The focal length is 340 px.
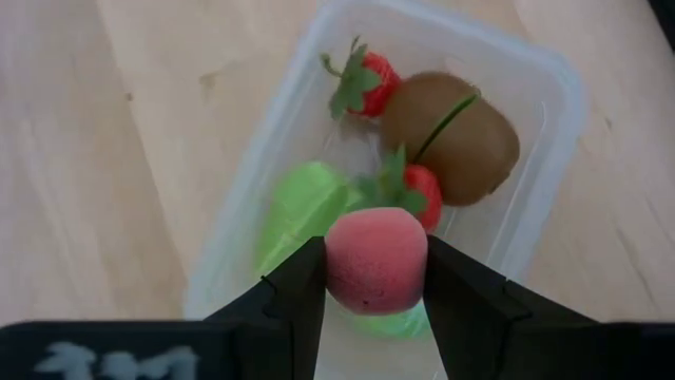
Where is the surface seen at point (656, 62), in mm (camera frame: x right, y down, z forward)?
(174, -71, 186)

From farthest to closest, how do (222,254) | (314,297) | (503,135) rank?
(222,254), (503,135), (314,297)

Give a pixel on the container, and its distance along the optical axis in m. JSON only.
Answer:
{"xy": [548, 95], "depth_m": 0.189}

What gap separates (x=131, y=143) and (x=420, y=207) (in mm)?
178

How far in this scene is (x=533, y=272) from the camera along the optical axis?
183 mm

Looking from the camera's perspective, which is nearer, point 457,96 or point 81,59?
point 457,96

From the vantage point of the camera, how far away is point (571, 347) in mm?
44

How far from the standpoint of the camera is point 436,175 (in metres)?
0.15

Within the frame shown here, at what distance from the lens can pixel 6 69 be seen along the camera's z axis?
0.719 feet

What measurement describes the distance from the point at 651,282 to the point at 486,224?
0.09m

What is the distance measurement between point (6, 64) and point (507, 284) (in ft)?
1.01

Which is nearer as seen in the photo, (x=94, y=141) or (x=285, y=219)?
(x=285, y=219)

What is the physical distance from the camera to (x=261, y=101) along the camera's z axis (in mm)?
203

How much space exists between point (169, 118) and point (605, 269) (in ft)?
0.86

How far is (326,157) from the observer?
0.647 feet

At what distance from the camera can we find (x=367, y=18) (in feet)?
0.66

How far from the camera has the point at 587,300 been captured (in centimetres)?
18.0

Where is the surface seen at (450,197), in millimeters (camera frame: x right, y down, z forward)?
(51, 3, 154)
